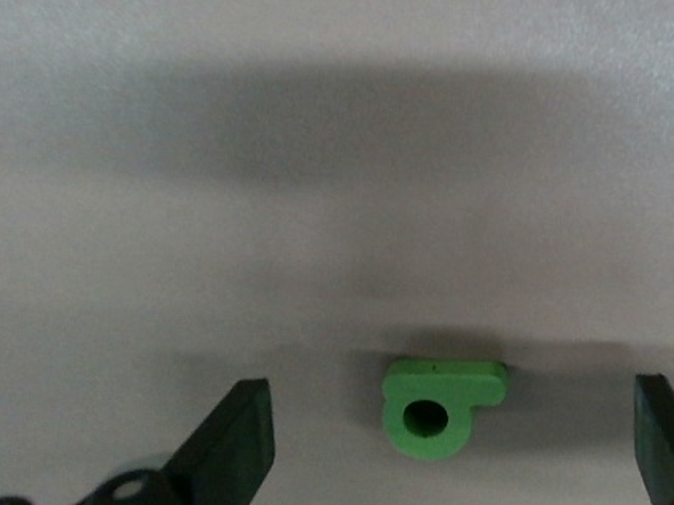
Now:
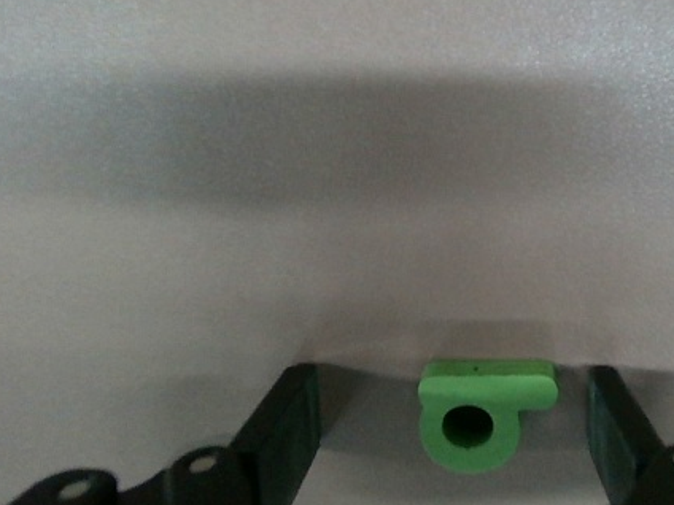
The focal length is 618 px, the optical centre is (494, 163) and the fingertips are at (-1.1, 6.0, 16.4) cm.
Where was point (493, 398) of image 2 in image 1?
[448, 394]
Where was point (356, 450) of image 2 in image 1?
[331, 418]
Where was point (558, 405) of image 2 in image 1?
[508, 402]
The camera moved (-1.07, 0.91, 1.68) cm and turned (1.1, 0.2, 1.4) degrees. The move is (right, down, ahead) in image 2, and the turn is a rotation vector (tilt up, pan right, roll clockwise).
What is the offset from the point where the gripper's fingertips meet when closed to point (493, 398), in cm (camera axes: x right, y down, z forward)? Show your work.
Same point in image 1: (448, 394)
Lens distortion: small
Corrected for the turn = (448, 394) rotated by (-1.1, -0.2, -1.4) degrees = (451, 409)
Parallax in x = 451 - 493 = -42 px
Pixels from centre = 451 - 494 = -43 px
Depth = (focal length · move right - pixels from centre · move ahead) / parallax = (618 · (-1.07) - (-43) · 1.68) / (-42) = (-661.26 - (-72.24)) / (-42) = -589.02 / (-42) = 14.0 cm
Right of the camera = (x - centre x) · depth / focal length = (493 - 494) · 14.0 / 618 = 0.0 cm
Down from the camera = (y - centre y) · depth / focal length = (398 - 163) · 14.0 / 618 = 5.3 cm
Offset = (right, down, depth) - fingertips = (0.0, 5.3, 14.0) - (-1.1, 6.0, 16.4) = (1.1, -0.7, -2.4) cm
Between the fingers? yes
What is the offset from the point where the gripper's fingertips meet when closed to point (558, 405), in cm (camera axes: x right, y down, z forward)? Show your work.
Same point in image 1: (508, 402)
Lens distortion: small
Corrected for the turn = (508, 402) rotated by (-1.1, -0.2, -1.4) degrees = (512, 415)
Parallax in x = 512 - 558 = -46 px
Pixels from centre = 512 - 494 = 18 px
Depth = (focal length · move right - pixels from centre · move ahead) / parallax = (618 · (-1.07) - 18 · 1.68) / (-46) = (-661.26 - 30.24) / (-46) = -691.5 / (-46) = 15.0 cm
Right of the camera = (x - centre x) · depth / focal length = (558 - 494) · 15.0 / 618 = 1.6 cm
Down from the camera = (y - centre y) · depth / focal length = (405 - 163) · 15.0 / 618 = 5.9 cm
Offset = (right, down, depth) - fingertips = (1.6, 5.9, 15.0) - (-1.1, 6.0, 16.4) = (2.7, -0.1, -1.4) cm
Between the fingers? maybe
